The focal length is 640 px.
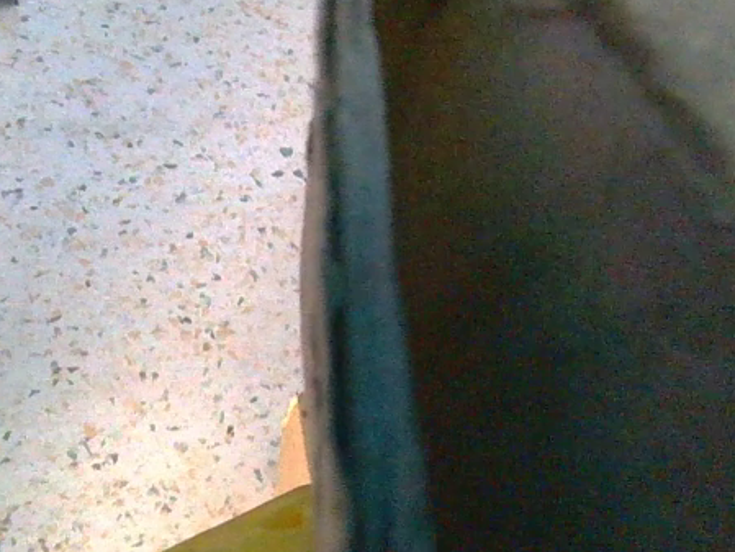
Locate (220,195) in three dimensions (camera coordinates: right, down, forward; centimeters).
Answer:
(-4.6, -2.5, 20.0)

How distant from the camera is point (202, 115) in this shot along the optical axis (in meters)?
0.210

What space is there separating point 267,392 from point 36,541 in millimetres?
68

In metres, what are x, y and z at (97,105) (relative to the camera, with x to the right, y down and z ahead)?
(-0.086, -0.054, 0.202)

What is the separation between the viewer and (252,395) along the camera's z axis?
0.178 meters

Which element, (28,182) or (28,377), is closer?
(28,377)

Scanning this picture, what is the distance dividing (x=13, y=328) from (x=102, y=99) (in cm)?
8.0

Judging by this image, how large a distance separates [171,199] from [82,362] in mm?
56

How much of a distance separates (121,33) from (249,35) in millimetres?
43

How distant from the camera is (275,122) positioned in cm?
21.6

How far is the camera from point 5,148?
0.618 ft

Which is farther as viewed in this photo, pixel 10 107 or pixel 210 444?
pixel 10 107

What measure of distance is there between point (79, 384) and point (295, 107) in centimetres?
11.4

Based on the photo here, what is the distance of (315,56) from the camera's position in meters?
0.231

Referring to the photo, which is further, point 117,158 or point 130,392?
point 117,158

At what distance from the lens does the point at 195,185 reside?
199 millimetres

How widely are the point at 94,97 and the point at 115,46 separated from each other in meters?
0.022

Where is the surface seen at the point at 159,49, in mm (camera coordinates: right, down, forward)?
(-71, -77, 216)

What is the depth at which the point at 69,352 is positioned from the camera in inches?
6.70

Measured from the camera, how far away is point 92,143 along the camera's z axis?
7.72 inches

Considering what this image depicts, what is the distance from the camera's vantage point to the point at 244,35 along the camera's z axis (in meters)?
0.227
